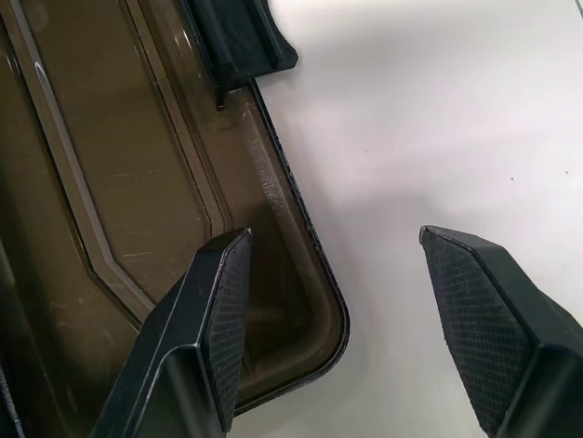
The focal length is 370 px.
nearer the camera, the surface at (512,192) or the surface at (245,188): the surface at (245,188)
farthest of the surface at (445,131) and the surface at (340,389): the surface at (445,131)
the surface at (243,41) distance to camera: 4.5 inches
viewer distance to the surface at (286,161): 4.4 inches
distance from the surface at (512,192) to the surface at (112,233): 5.2 inches
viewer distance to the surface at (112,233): 4.0 inches
